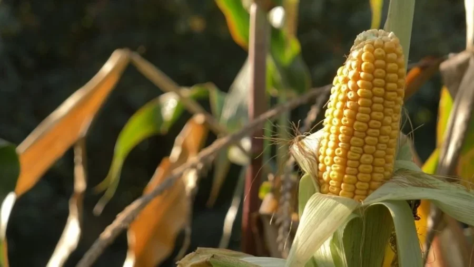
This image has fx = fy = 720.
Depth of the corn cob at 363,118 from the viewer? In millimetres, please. 551 mm
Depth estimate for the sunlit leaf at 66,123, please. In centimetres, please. 92.1 cm
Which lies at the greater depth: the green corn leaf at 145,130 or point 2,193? the green corn leaf at 145,130
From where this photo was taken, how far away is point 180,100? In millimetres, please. 1000 mm
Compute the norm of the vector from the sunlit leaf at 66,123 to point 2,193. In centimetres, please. 22.4 cm
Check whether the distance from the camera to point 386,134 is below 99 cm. yes
